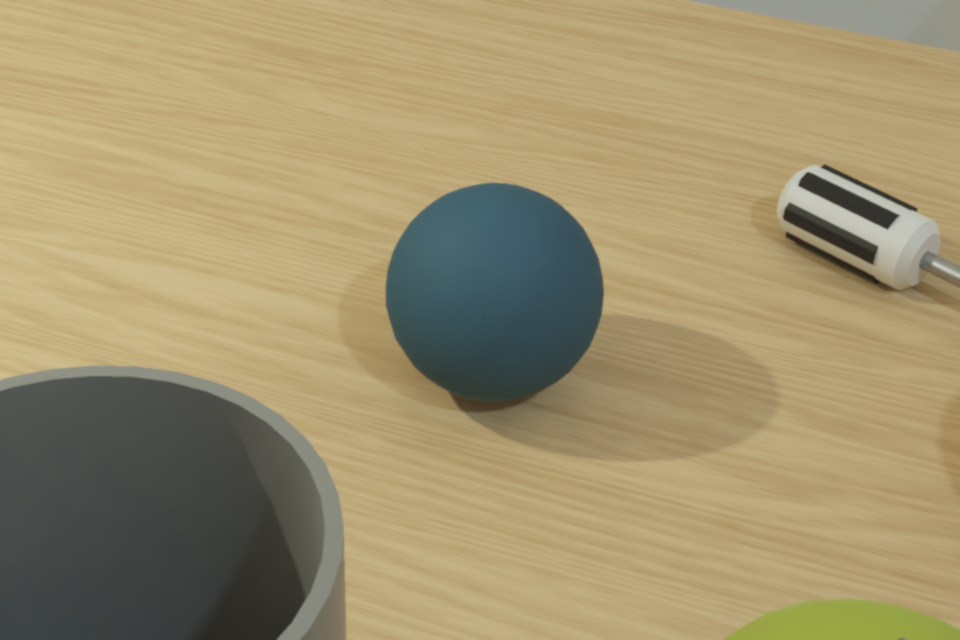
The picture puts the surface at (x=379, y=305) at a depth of 48.8 centimetres.
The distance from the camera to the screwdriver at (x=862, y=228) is 49.4 centimetres.
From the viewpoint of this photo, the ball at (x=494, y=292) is 41.7 centimetres away.
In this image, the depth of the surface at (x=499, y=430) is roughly 44.6 centimetres.
